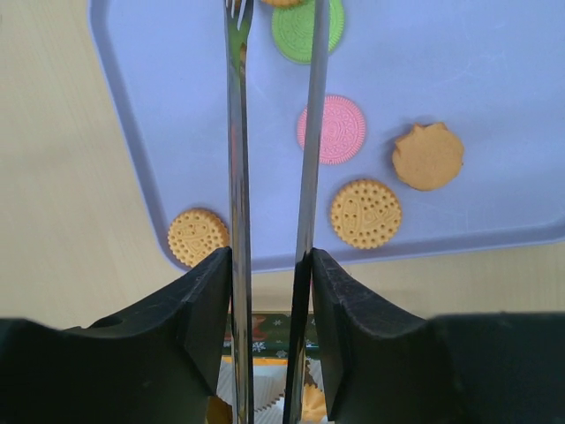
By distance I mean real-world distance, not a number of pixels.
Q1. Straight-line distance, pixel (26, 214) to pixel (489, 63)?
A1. ~38.1 centimeters

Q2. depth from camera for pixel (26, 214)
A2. ~30.9 centimeters

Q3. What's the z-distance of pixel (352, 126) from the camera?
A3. ~22.4 centimeters

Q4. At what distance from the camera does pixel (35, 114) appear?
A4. ~27.5 centimeters

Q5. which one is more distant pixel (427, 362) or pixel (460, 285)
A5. pixel (460, 285)

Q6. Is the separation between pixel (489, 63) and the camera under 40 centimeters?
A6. yes

